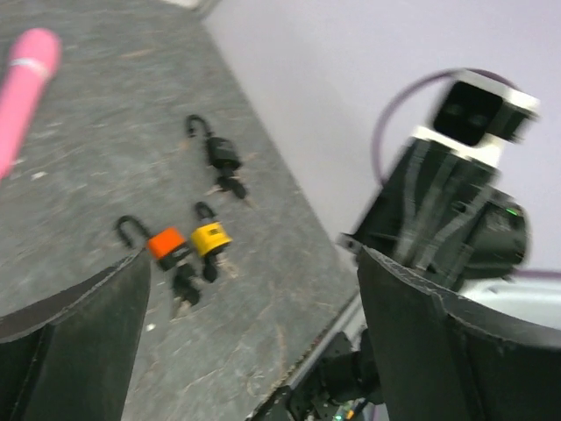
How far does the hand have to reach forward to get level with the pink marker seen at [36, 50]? 33.3 centimetres
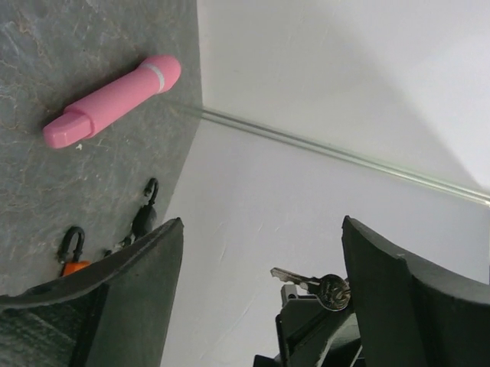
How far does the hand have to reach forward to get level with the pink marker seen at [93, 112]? 15.4 centimetres
